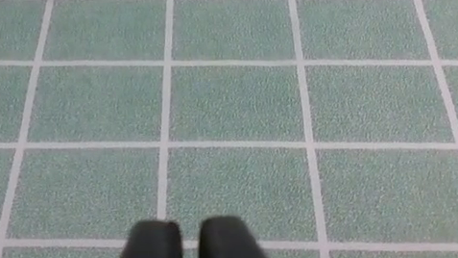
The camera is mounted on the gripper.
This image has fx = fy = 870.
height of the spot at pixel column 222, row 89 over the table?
0.0 centimetres.
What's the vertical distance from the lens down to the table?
22.0 centimetres.
